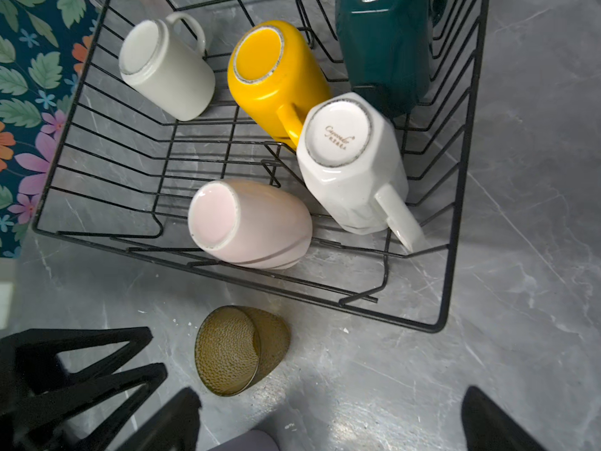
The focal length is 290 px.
- If a depth cutoff kept only the closer of the dark green mug near <383, 20> and the white mug near <170, 73>, would the dark green mug near <383, 20> be kept?
- yes
- Which way do you tap the cream mug near <250, 222>, right or left in this view, to close the gap between it and the dark green mug near <383, 20>?
- right
- Which direction, left or right, is a sideways-moving arm going if it passes over the cream mug near <250, 222> before the dark green mug near <383, 20>?
- right
- To put the yellow mug near <278, 85> on the opposite side of the white mug near <170, 73> in the camera's view, should it be moved left or right?
- left
